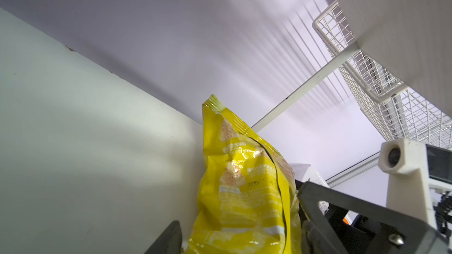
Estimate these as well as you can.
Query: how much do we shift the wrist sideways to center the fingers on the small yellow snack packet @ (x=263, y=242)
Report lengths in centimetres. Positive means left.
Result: -1.2
